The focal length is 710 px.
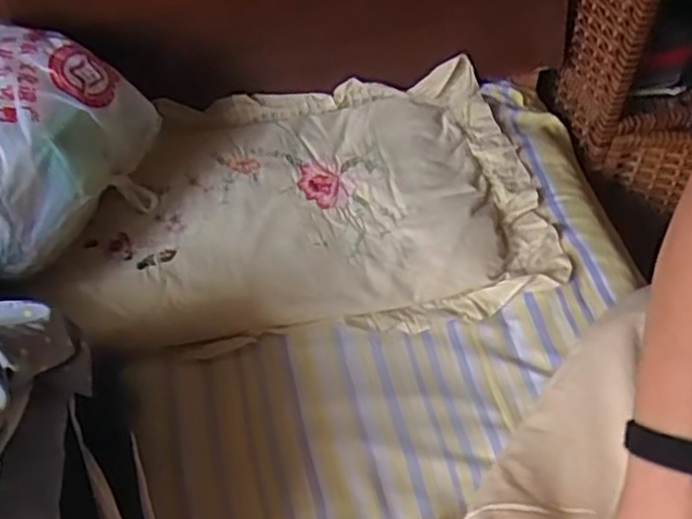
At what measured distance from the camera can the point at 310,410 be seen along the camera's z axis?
0.696 metres

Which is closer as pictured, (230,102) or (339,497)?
(339,497)

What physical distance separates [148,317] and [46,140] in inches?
8.11

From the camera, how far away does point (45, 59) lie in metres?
0.691

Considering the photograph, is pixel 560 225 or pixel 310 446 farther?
pixel 560 225

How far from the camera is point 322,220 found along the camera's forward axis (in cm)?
83.2

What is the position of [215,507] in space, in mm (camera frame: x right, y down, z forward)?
(-117, 222, 620)

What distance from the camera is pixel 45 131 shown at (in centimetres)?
66.3

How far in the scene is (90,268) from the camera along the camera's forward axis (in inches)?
30.49

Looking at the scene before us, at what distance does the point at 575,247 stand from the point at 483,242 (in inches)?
4.37

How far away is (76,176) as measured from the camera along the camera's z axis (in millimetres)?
697

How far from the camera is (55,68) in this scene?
68.9 cm

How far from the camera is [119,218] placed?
809 mm

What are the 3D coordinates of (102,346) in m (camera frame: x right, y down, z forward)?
(-0.251, 0.090, 0.719)

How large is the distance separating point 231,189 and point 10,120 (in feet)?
0.850

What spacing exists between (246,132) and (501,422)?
47.5 cm

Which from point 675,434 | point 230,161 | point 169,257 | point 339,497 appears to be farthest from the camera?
point 230,161

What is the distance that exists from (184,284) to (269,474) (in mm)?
237

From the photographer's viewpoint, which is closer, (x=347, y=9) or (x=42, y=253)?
(x=42, y=253)

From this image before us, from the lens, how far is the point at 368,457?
2.191 feet

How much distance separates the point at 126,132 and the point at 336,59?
40.1 cm

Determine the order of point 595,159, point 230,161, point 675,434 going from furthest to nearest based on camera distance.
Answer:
1. point 595,159
2. point 230,161
3. point 675,434

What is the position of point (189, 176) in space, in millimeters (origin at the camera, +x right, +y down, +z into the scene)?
(-188, -98, 849)
